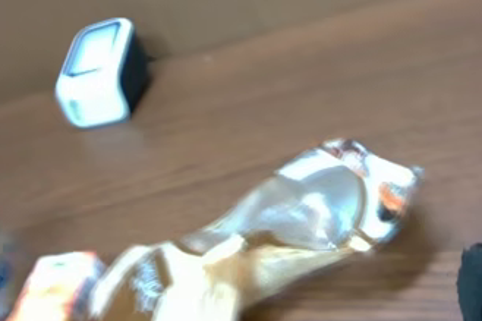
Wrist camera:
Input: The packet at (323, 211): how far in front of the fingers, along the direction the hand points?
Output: 15.3 centimeters
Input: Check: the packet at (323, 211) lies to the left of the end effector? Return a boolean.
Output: false
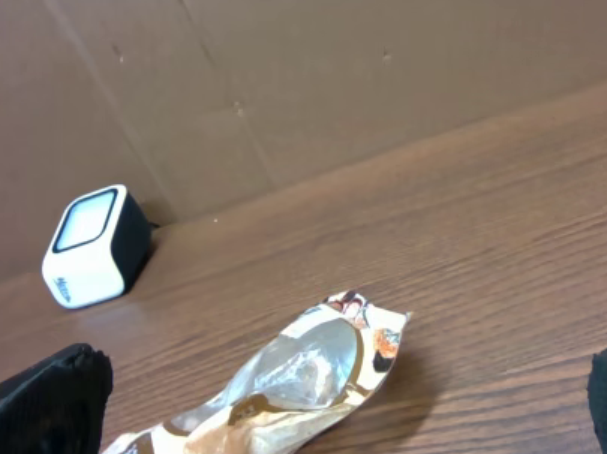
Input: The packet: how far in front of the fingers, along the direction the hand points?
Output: 13.4 centimeters
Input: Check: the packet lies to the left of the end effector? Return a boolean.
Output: true
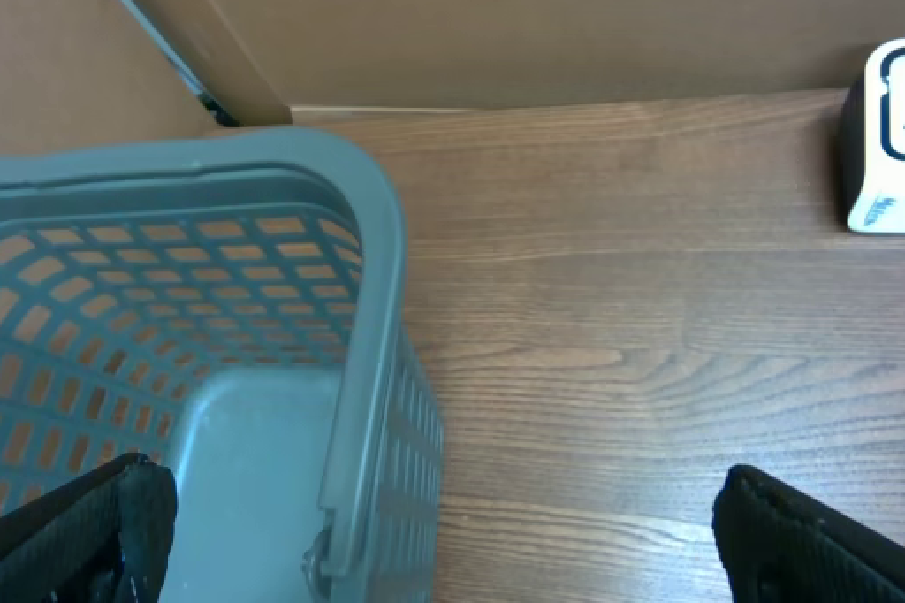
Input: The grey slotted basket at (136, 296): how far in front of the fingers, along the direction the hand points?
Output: 27.2 centimeters
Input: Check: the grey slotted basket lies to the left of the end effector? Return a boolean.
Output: true
